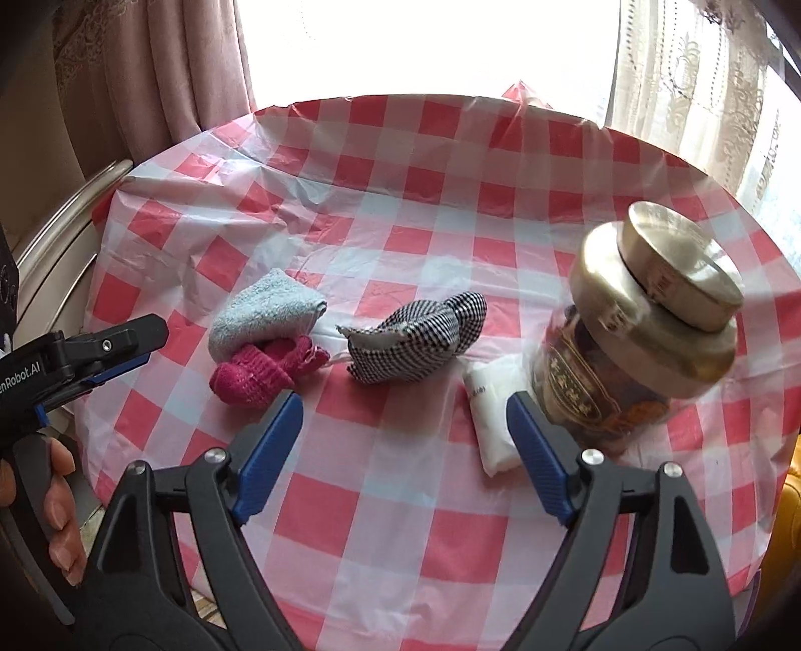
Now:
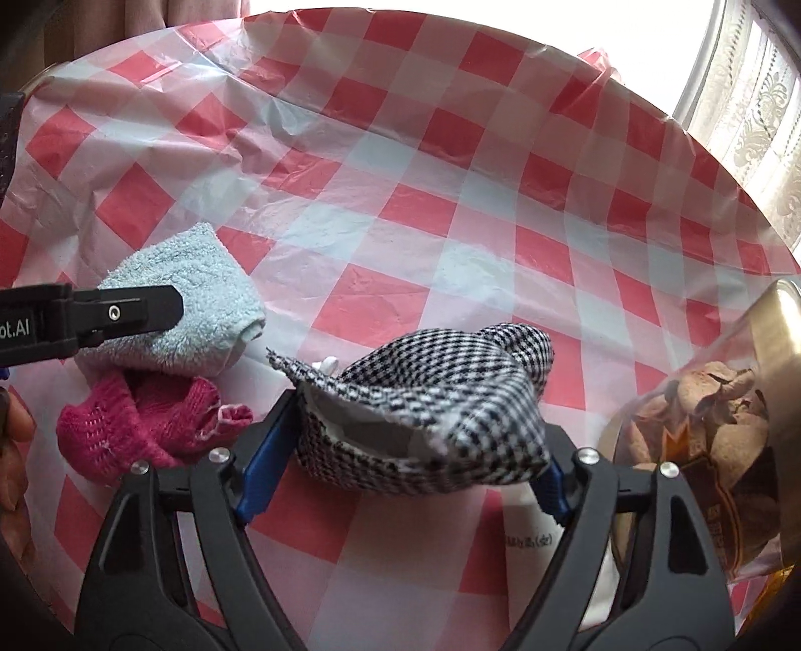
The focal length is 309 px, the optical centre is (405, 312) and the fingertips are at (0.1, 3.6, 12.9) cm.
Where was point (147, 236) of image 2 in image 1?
[235, 281]
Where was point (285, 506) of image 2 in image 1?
[347, 401]
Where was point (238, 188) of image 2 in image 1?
[289, 244]
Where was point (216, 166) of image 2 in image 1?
[271, 231]
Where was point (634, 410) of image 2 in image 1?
[549, 330]
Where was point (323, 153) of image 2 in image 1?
[340, 213]
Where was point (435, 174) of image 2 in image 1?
[417, 213]
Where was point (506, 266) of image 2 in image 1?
[466, 264]
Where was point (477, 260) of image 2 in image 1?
[447, 264]
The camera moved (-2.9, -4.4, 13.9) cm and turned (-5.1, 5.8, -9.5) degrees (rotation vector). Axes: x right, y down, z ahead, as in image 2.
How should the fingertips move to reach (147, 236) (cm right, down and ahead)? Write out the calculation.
Match in image 1: (235, 281)
Lens distortion: too large to triangulate
Depth ≈ 18.0 cm
Right of the camera ≈ -21.0 cm
Down from the camera ≈ -6.1 cm
Offset = (right, down, depth) − fingertips = (-21.0, -6.1, 18.0) − (0.1, 3.6, 12.9) = (-21.1, -9.7, 5.1) cm
Is that point where the fingertips would close? no
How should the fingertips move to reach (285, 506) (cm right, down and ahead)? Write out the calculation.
Match in image 1: (347, 401)
Lens distortion: too large to triangulate
Depth ≈ 11.0 cm
Right of the camera ≈ -5.4 cm
Down from the camera ≈ 8.7 cm
Offset = (right, down, depth) − fingertips = (-5.4, 8.7, 11.0) − (0.1, 3.6, 12.9) = (-5.5, 5.1, -1.9) cm
Is that point where the fingertips would close? no
